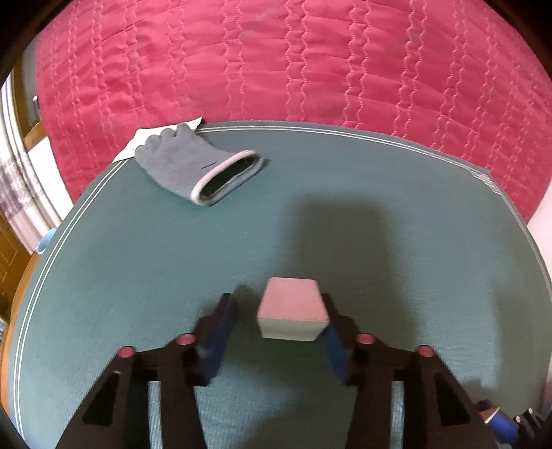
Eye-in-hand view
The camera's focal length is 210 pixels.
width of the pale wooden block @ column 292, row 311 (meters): 0.032
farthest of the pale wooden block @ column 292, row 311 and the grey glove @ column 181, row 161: grey glove
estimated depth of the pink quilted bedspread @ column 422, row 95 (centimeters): 24.8
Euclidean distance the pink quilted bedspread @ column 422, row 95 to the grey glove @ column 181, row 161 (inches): 16.2
